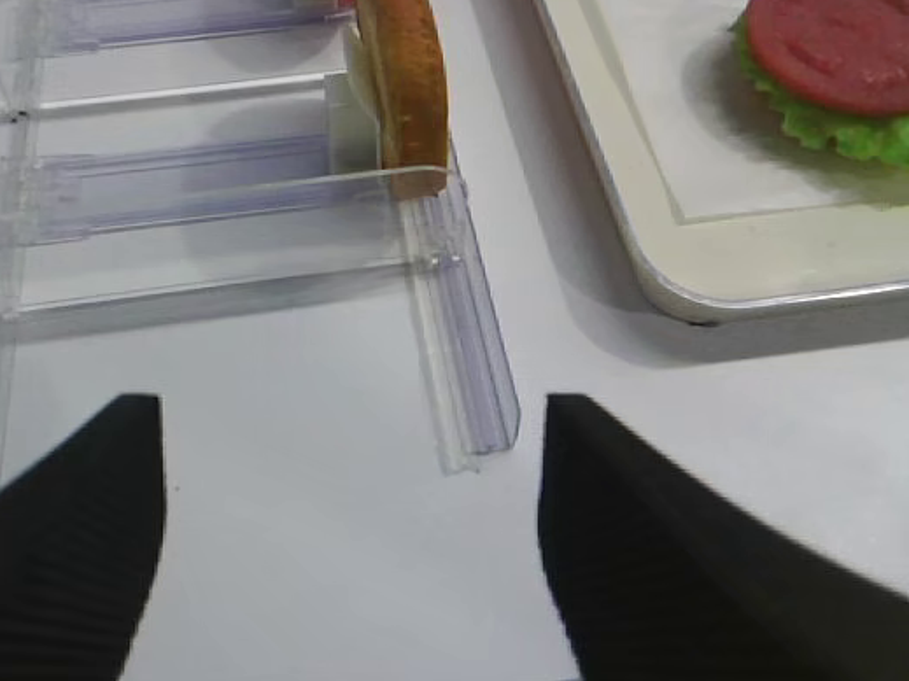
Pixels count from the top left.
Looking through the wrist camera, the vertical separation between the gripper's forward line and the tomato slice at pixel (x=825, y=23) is 2.9 centimetres up.
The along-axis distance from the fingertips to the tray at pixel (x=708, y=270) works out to 19.7 centimetres.
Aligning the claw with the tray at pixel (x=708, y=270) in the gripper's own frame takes 13.6 centimetres to the right and 5.3 centimetres down.
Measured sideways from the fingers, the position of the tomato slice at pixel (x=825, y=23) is 19.6 centimetres to the right.
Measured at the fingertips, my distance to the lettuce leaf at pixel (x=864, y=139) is 30.0 centimetres.
